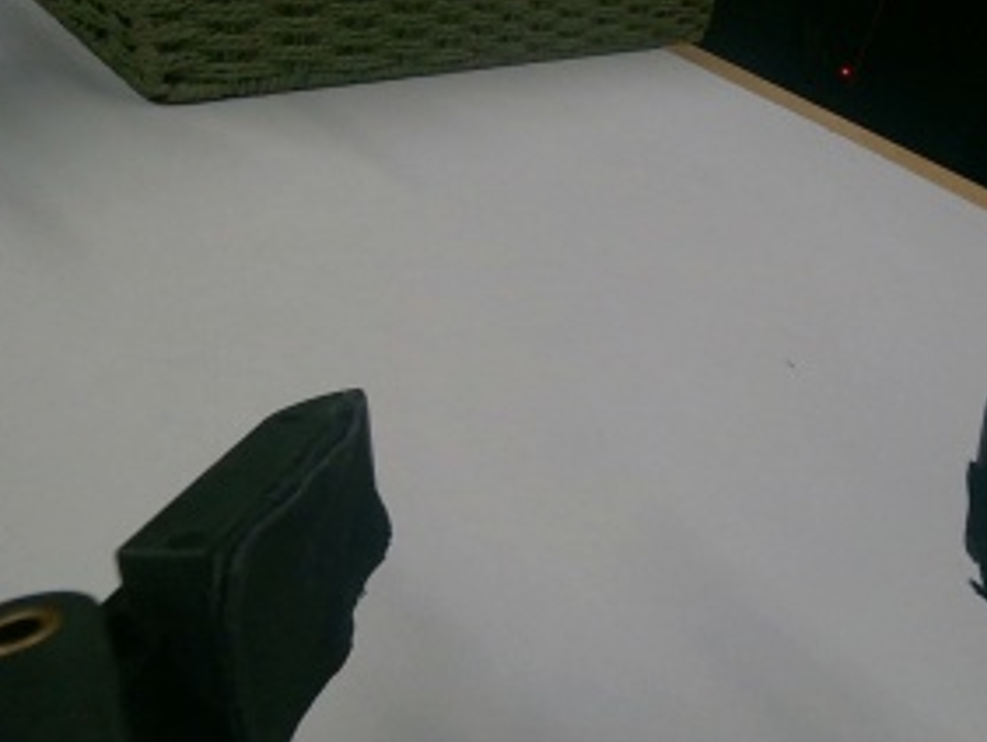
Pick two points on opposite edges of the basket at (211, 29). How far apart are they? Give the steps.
True size ≈ 37.4 cm
Opposite edges: (75, 31), (701, 31)
Size in the image = 701 − 75 = 626 px
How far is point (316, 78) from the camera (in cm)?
35.2
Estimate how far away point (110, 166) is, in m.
0.27
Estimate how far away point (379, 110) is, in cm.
35.0
